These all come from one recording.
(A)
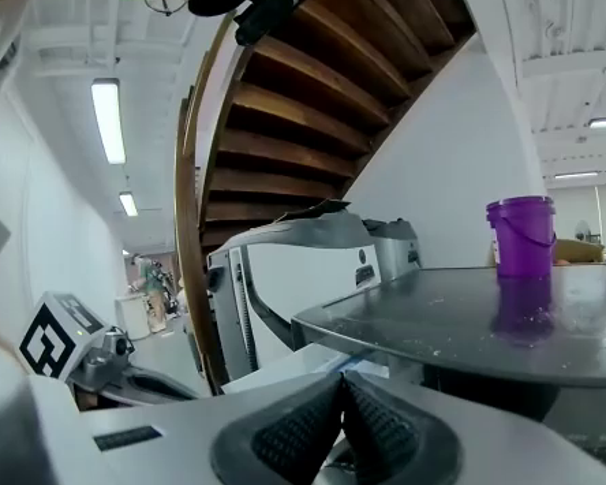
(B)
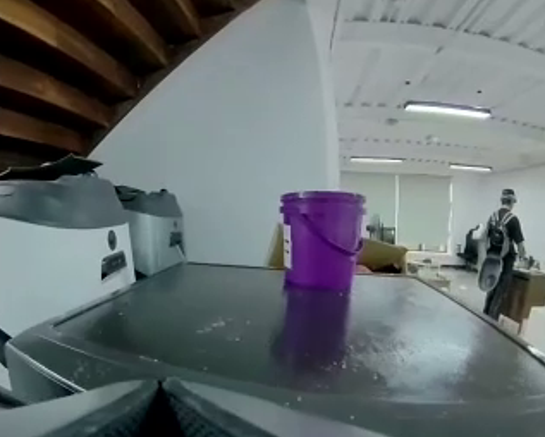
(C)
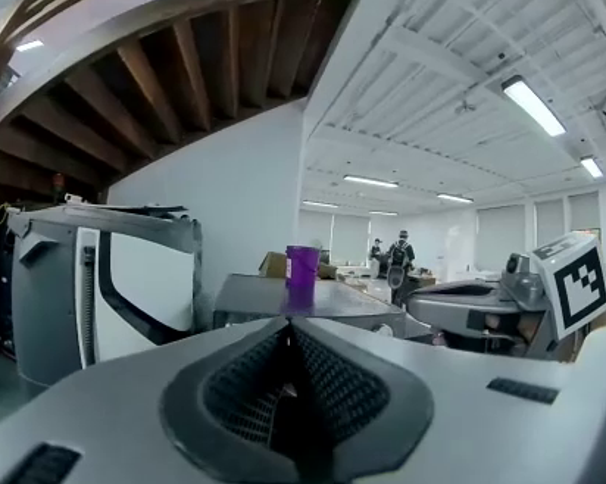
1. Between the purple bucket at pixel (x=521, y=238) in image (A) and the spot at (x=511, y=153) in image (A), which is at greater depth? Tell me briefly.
The spot at (x=511, y=153) in image (A), I'd say.
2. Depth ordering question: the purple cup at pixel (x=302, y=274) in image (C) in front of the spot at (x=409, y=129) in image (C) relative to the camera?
Yes.
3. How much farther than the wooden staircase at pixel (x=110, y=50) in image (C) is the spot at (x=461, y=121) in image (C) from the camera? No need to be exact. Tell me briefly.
Around 1.6 m, I think.
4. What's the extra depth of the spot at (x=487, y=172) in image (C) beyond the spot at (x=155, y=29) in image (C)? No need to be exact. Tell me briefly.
by 2.8 m
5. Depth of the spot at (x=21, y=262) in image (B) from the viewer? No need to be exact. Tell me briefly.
Roughly 0.3 m.
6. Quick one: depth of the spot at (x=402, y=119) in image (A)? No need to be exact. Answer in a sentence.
It's about 1.4 m away.
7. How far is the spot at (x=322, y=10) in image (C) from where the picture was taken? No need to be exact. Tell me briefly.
Depth: 1.0 m.
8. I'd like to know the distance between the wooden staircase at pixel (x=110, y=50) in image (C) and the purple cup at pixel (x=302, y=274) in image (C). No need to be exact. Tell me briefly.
Looks like 1.3 m.
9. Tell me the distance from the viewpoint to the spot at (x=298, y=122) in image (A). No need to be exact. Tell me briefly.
Maybe 1.2 m.
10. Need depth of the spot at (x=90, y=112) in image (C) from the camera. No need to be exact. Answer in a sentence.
It's 0.8 m away.
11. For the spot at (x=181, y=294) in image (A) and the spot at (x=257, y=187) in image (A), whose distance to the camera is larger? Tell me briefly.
the spot at (x=181, y=294) in image (A)
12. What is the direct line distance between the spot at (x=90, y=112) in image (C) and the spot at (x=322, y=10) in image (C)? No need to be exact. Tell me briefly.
Just about 1.6 m.
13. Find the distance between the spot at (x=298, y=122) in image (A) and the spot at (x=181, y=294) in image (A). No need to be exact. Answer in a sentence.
My estimate is 1.7 m.
